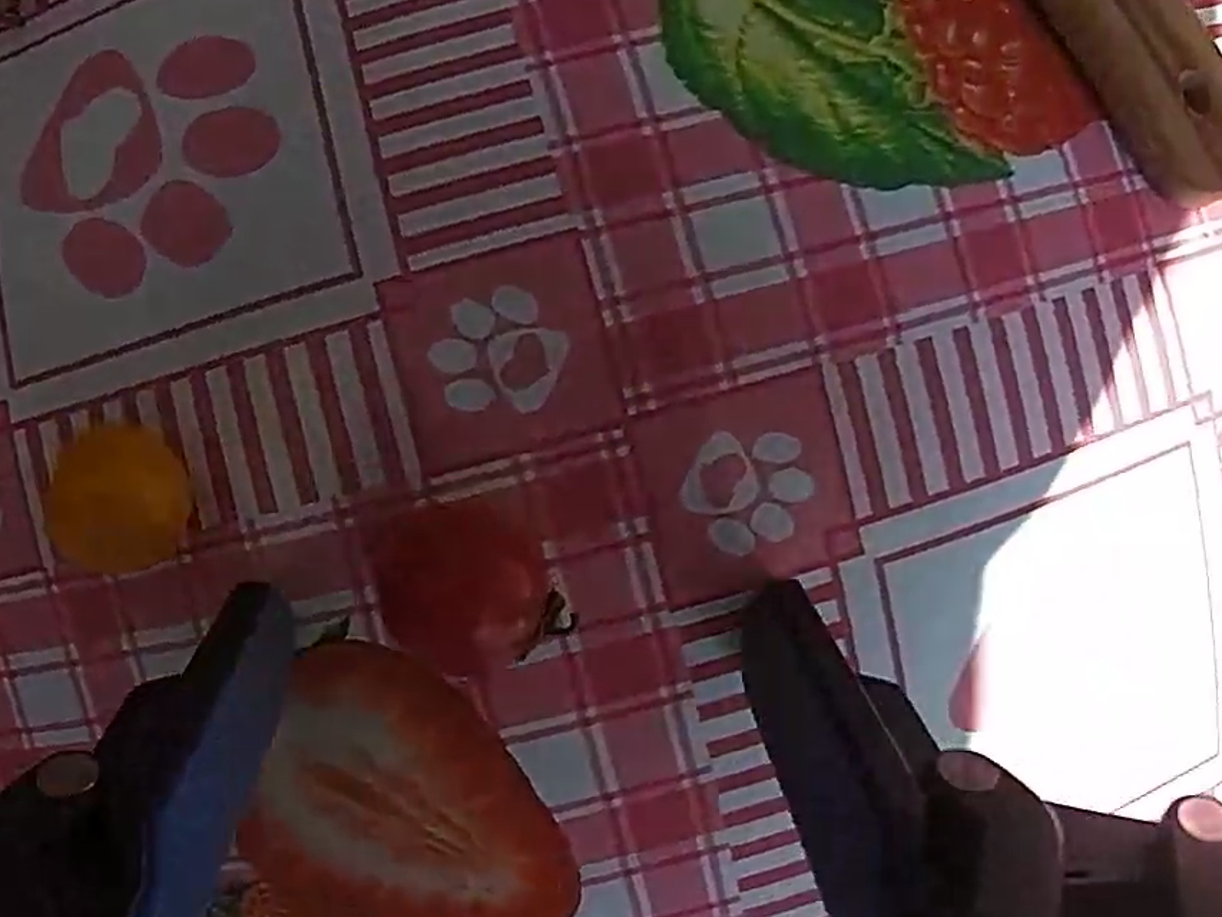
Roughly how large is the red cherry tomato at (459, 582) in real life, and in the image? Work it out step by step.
Real size ~ 2.4 cm
Opposite edges: (423, 506), (499, 665)
Size in the image = sqrt((499 - 423)**2 + (665 - 506)**2) = 176 px
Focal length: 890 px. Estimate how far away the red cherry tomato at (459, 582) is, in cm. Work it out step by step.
Depth = focal length * real size / size in the image = 890 * 2.4 / 176 = 12.1 cm
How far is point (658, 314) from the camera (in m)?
0.13
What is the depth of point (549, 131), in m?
0.13
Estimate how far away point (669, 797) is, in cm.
12.2
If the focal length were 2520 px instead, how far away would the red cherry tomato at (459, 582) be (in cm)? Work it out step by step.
Depth = focal length * real size / size in the image = 2520 * 2.4 / 176 = 34.4 cm
